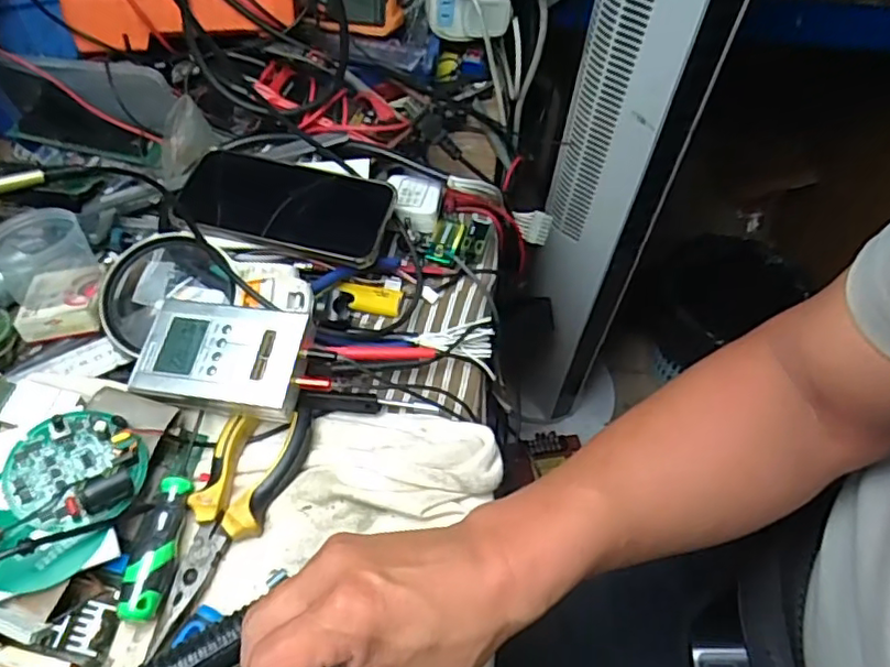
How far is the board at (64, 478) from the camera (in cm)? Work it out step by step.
Opposite edges: (0, 474), (145, 474)
Real span parallel to the image plane ≈ 8.3 cm
Apparent span = 145 − 0 = 145 px
Focal length ≈ 660 px
Depth = focal length × real span ÷ apparent span = 660 × 8.3 ÷ 145 = 37.8 cm
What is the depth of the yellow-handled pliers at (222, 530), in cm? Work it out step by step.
Opposite edges: (313, 414), (151, 645)
Real span parallel to the image plane ≈ 16.5 cm
Apparent span = √((313 − 151)² + (645 − 414)²) = 282 px
Depth = focal length × real span ÷ apparent span = 660 × 16.5 ÷ 282 = 38.6 cm
